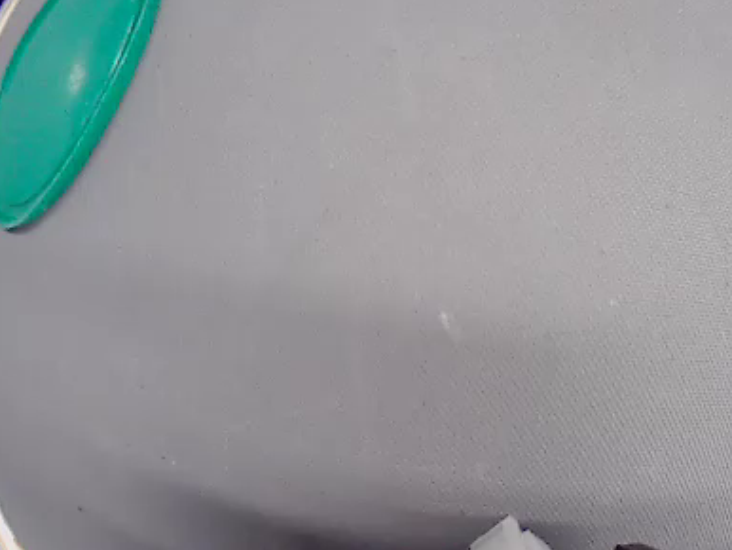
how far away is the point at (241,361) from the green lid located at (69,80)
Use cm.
Approximately 8.4cm

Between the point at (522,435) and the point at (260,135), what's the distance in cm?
Approximately 6.8cm

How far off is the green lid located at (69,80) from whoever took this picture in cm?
Approximately 9.3cm

